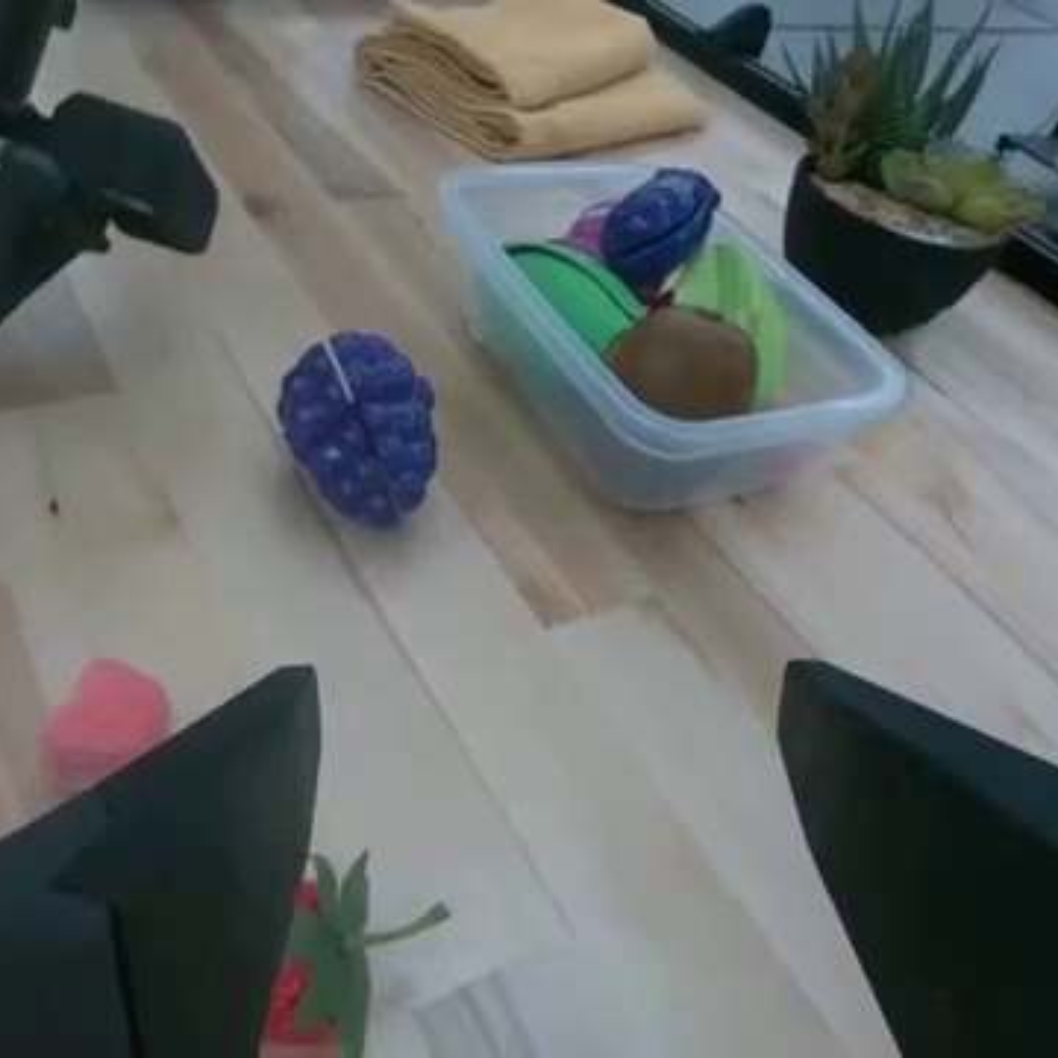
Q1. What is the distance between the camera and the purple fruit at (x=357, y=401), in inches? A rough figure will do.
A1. 11 inches.

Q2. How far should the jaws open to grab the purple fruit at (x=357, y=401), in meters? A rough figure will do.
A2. 0.06 meters.

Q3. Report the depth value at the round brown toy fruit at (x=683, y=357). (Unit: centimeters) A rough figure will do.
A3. 30 centimeters.

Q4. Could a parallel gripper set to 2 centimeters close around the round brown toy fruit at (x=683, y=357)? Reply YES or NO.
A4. NO.

